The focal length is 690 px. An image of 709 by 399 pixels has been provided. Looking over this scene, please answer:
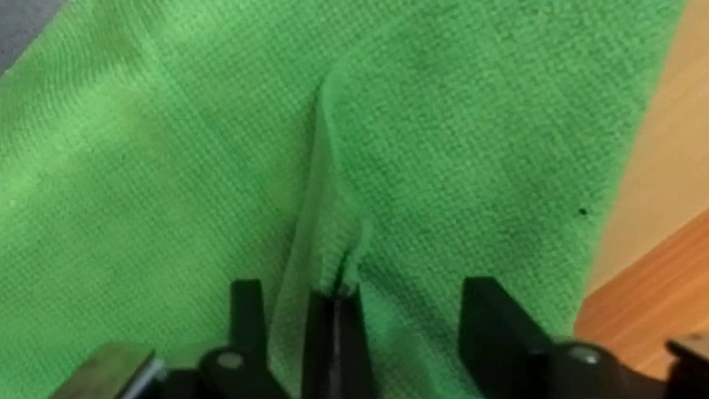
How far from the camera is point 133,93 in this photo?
18.3 cm

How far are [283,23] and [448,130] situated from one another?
0.170ft

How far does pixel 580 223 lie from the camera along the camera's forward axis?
18.9 cm

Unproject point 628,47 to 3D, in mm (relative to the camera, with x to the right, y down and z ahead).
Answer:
(65, -36, 181)

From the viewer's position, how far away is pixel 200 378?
0.384 ft

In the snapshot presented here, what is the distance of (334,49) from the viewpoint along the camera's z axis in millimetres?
189

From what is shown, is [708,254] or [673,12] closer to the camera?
[673,12]

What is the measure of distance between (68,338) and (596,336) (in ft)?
0.54

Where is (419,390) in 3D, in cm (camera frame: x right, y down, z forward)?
(1.8, 5.4, 19.5)

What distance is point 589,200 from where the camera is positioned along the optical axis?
188 mm

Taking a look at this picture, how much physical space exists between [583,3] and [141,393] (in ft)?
0.46

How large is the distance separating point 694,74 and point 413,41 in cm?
7.7

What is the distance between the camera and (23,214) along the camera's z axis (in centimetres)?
19.6

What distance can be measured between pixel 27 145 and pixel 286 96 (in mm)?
76

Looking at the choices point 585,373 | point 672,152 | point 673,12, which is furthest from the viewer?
point 672,152

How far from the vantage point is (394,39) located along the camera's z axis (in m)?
0.19

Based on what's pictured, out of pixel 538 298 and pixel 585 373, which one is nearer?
pixel 585 373

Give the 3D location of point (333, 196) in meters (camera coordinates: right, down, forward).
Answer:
(-0.006, -0.001, 0.188)

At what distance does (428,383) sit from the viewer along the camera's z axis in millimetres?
195

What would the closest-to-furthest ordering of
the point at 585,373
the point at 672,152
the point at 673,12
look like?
the point at 585,373, the point at 673,12, the point at 672,152

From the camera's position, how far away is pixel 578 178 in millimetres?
187

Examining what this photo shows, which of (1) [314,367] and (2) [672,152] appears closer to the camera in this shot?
(1) [314,367]

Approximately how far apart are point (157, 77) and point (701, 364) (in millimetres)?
142
